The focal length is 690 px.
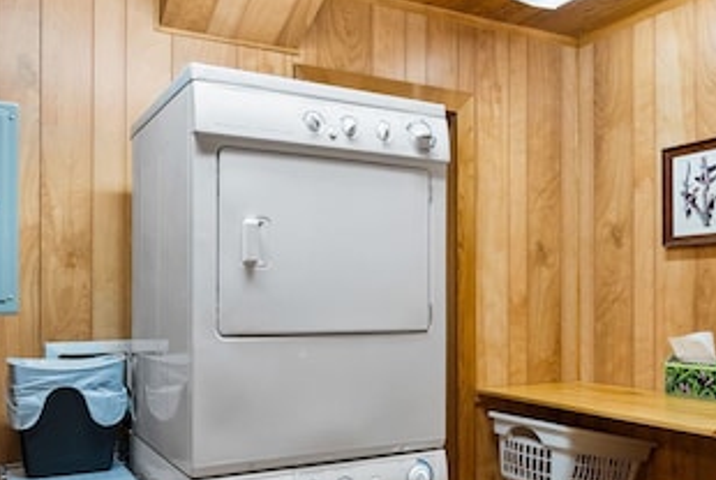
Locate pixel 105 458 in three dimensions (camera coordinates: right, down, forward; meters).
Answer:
(-0.74, 0.64, 1.93)

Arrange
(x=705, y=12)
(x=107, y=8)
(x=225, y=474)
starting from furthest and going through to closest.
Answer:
(x=705, y=12) > (x=107, y=8) > (x=225, y=474)

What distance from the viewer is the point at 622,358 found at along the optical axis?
3.02m

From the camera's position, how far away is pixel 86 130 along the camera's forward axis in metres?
2.21

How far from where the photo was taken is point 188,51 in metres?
2.39

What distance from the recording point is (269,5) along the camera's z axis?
2385 mm

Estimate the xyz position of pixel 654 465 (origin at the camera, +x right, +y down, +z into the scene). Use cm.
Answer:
(119, 92, 281)

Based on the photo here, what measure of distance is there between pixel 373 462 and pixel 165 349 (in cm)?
60

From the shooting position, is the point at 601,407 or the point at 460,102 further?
the point at 460,102

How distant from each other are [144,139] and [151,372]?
67 cm

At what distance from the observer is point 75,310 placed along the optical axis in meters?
2.14

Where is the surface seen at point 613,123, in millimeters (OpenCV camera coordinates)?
(1102, -496, 3156)

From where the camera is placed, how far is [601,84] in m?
3.22

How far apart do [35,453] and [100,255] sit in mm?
656

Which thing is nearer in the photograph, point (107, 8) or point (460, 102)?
point (107, 8)

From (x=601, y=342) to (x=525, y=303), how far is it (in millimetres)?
388

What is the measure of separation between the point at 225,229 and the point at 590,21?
2.24 metres

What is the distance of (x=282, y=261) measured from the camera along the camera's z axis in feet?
5.40

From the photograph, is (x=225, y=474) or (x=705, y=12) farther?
(x=705, y=12)

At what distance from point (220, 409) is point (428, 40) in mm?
1932

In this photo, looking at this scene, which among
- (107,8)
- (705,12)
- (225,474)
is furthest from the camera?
(705,12)

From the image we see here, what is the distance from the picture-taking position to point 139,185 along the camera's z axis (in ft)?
6.69

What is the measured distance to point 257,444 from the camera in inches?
62.1
